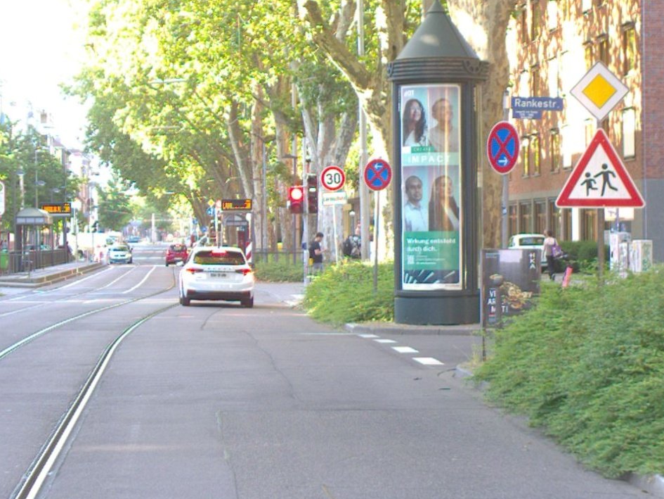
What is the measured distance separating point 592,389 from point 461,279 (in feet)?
72.5

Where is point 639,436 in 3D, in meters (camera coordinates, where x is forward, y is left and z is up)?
(16.17, -2.06, -1.24)

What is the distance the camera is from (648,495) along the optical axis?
15.3 meters

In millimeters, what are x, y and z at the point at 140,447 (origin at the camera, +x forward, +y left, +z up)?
(17529, 1401, -1432)

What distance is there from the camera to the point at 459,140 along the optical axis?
39994mm

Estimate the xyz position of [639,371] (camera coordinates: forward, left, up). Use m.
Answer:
(17.29, -2.19, -0.87)

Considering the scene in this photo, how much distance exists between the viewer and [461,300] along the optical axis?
40.0 meters

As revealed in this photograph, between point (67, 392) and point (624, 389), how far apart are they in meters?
7.88

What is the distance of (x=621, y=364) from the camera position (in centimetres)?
1740

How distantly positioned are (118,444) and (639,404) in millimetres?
3881

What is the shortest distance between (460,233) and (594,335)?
20.0 m

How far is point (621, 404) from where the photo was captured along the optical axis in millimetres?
16852

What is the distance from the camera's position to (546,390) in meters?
20.1

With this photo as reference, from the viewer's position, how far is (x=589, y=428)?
17693 millimetres

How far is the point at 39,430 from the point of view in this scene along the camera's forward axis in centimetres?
1901

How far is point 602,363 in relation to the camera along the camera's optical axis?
17421mm
